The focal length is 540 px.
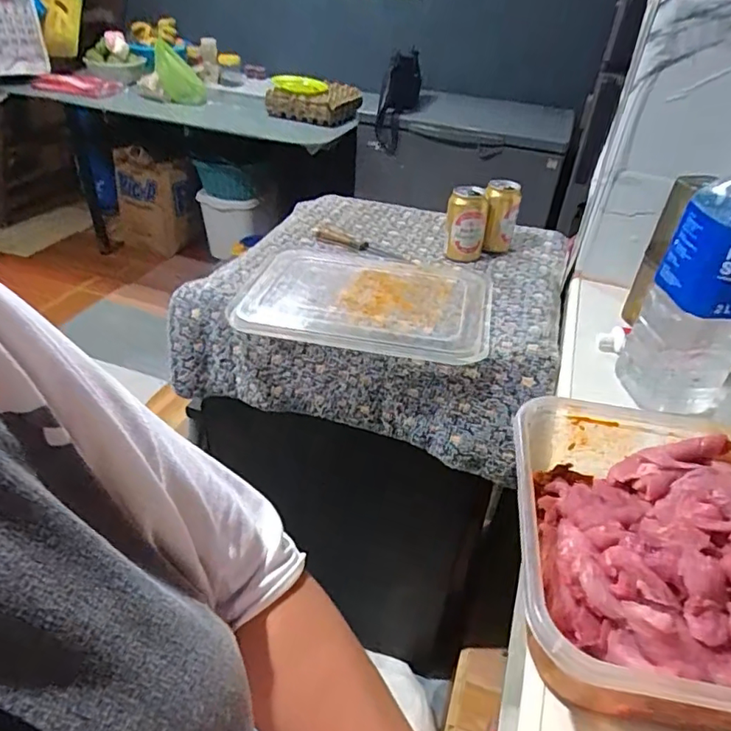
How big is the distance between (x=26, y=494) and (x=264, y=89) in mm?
2677

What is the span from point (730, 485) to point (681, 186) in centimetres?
41.3

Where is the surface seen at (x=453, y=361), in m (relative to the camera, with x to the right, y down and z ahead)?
(0.113, -0.005, 0.694)

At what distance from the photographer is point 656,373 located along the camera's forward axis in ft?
2.056

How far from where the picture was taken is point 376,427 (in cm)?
79.2

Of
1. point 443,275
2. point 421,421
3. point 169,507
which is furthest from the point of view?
point 443,275

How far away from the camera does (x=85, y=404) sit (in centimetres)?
21.3

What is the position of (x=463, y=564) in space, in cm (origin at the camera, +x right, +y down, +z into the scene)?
(23.1, 46.7, 126.6)

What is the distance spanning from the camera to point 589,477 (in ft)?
1.705

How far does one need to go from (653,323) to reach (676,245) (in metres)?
0.086

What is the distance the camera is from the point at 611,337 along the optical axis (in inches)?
28.22

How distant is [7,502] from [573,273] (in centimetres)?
88.3

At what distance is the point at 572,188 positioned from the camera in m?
1.920

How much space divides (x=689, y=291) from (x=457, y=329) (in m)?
0.274

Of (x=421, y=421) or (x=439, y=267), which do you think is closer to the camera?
(x=421, y=421)

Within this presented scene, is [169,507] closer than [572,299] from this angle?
Yes

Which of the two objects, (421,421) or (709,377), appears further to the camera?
(421,421)

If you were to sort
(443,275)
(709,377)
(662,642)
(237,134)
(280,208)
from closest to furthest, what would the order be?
(662,642) → (709,377) → (443,275) → (237,134) → (280,208)

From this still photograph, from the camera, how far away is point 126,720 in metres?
0.172

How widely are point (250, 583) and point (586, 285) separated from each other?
2.548 ft

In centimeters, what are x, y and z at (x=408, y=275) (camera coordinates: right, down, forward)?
(6.9, -14.3, 86.1)

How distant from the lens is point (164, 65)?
237.1 cm

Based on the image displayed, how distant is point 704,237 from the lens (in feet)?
1.729
